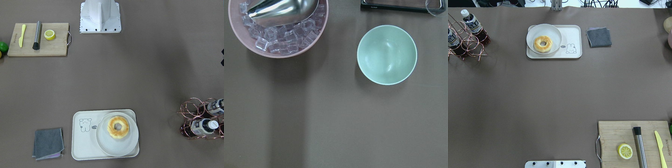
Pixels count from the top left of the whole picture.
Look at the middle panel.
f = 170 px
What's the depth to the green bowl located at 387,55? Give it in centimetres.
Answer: around 43.9 cm
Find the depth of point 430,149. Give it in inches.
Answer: around 17.5 in
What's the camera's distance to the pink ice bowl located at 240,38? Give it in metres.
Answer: around 0.347 m
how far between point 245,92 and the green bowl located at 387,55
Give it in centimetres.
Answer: around 36.9 cm
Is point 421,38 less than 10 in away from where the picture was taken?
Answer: no
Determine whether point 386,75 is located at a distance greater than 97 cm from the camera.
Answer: no
